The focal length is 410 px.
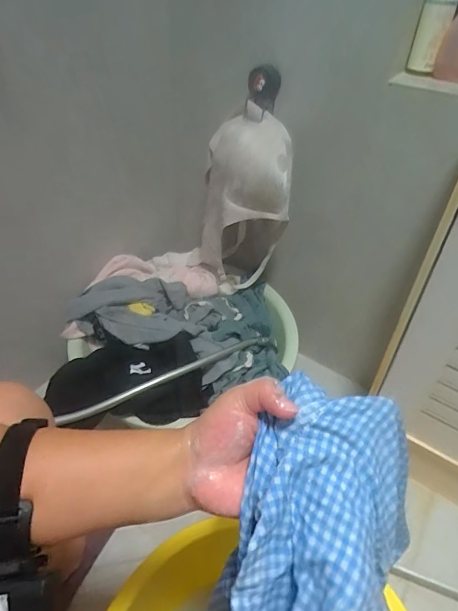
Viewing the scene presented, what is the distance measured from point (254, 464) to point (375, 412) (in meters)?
0.097

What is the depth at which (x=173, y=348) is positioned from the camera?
801mm

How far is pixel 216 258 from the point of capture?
0.887 metres

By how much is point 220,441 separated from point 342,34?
23.69 inches

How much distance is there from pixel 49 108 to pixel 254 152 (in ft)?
1.152

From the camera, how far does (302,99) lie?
69.0cm

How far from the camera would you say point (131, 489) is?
0.291 m

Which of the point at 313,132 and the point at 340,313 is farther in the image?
the point at 340,313

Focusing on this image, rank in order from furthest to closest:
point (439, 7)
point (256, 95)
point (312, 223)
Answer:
point (312, 223), point (256, 95), point (439, 7)

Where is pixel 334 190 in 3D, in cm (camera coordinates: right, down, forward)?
(20.0, -22.1, 75.8)

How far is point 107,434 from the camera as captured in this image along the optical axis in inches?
12.46

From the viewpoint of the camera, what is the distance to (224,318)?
34.08 inches

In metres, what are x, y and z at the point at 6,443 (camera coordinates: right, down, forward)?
(-0.163, 0.099, 0.308)

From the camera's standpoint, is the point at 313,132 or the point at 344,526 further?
the point at 313,132

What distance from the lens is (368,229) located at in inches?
31.95

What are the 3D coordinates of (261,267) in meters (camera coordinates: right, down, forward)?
(0.072, -0.088, 0.909)

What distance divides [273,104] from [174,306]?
1.484 feet

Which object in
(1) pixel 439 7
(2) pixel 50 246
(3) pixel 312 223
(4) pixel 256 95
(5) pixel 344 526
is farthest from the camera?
(2) pixel 50 246

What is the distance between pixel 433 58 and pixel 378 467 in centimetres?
66.6

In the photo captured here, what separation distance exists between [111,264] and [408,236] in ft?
2.123

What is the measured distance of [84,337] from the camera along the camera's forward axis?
82.5 centimetres

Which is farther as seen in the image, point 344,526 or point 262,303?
point 262,303

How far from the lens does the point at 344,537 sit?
26.9cm
